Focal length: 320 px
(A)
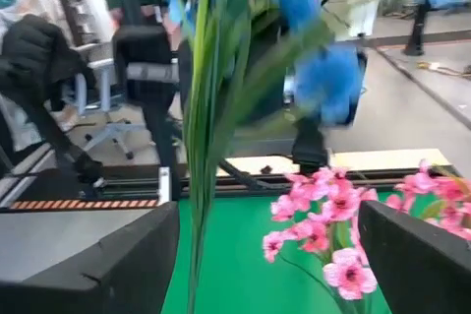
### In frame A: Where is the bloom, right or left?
right

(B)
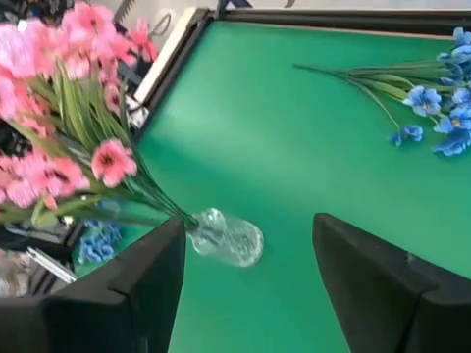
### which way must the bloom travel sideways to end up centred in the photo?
right

